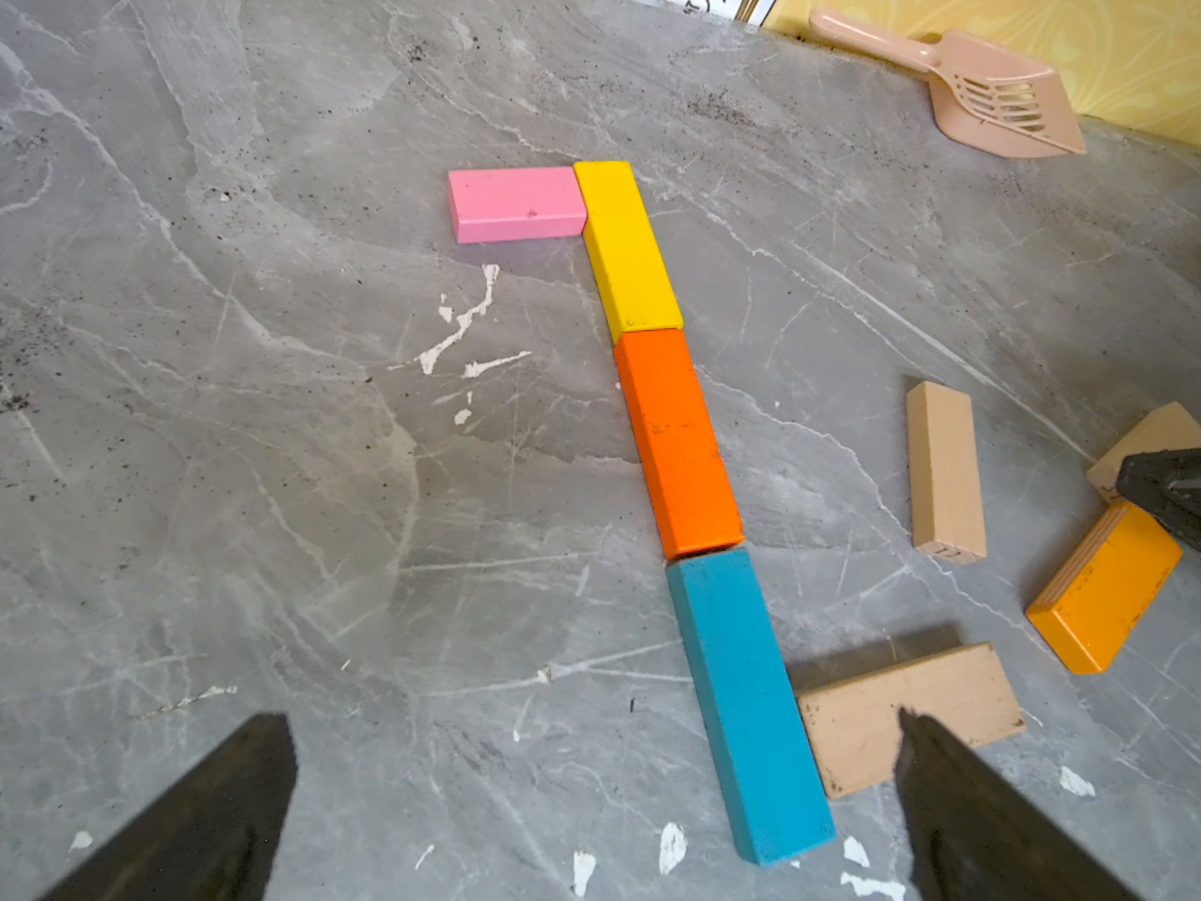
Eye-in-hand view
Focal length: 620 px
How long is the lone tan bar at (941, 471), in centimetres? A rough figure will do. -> Roughly 8 cm.
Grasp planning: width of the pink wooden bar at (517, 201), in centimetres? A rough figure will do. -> 3 cm or so.
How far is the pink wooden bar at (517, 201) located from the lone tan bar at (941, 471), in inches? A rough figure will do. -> ~9 in
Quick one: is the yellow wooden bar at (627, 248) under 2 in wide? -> Yep
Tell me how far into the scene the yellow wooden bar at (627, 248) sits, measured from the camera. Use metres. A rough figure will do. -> Approximately 0.29 m.
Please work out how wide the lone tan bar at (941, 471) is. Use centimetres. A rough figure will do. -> My estimate is 3 cm.
